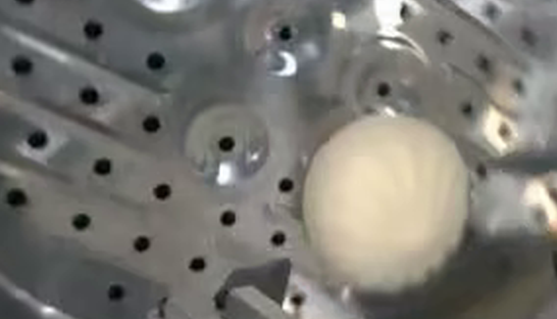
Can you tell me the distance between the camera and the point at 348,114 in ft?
0.926

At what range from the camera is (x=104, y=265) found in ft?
0.908

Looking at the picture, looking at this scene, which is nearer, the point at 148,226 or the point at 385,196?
the point at 385,196

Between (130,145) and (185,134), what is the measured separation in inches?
0.83

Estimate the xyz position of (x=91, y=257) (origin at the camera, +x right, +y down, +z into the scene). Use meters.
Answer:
(-0.072, 0.038, 0.275)

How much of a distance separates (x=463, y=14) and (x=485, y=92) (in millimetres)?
39

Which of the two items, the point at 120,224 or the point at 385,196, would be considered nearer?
the point at 385,196

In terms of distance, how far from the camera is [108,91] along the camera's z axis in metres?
0.260

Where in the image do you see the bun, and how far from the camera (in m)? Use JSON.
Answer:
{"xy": [383, 210], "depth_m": 0.249}

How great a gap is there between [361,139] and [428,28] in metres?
0.065

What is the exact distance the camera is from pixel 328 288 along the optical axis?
29.9 cm

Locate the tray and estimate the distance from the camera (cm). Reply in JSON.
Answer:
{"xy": [140, 44], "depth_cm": 25.7}

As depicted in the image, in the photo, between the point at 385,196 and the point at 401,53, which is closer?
the point at 385,196

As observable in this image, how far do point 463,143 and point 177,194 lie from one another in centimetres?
13.1

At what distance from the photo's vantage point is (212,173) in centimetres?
27.7

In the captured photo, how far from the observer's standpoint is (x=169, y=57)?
261 mm

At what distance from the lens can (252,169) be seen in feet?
0.919

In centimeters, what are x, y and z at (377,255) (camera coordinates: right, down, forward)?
(3.9, 3.7, 25.3)

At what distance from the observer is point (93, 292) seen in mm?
277
